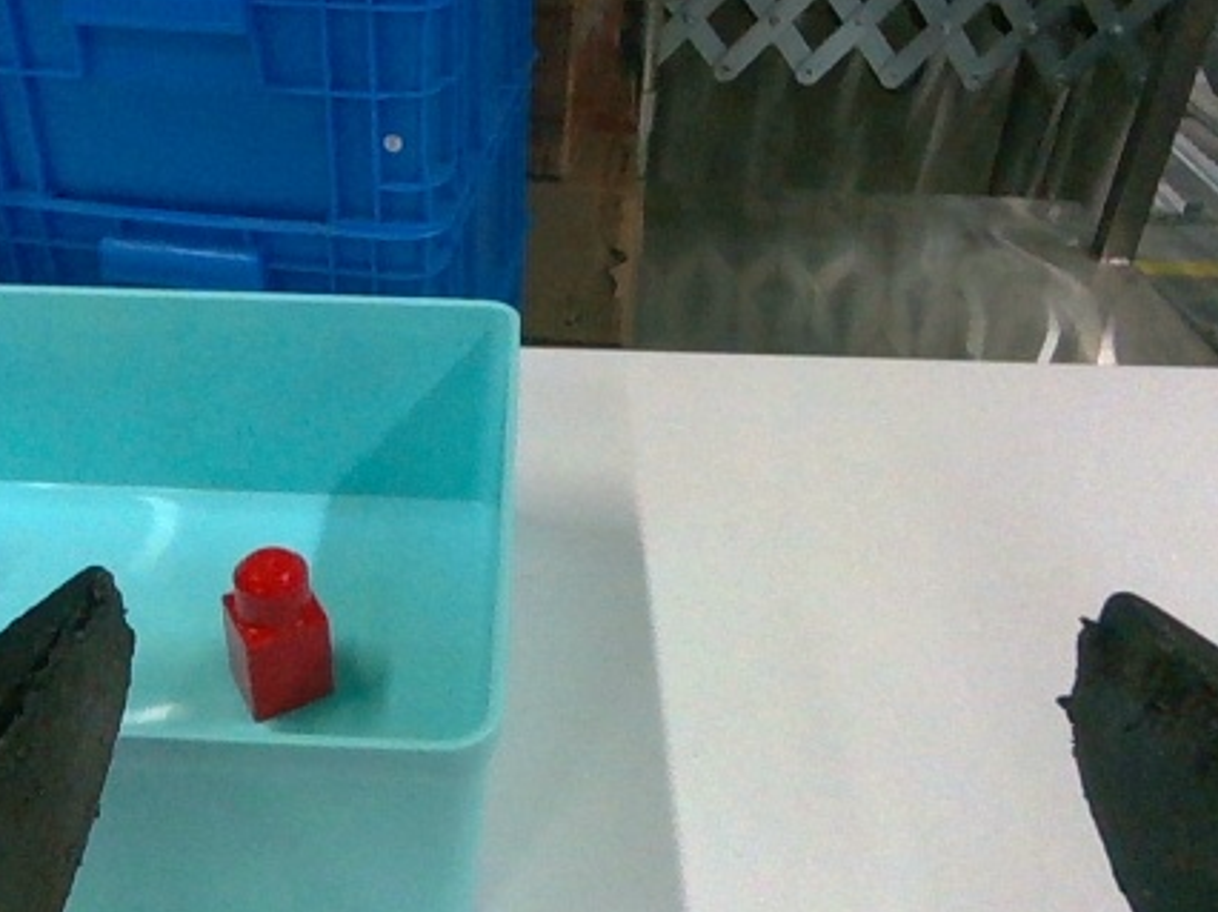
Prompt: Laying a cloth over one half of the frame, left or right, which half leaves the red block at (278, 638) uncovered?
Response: Right.

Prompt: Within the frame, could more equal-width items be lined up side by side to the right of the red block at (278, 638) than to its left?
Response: Yes.

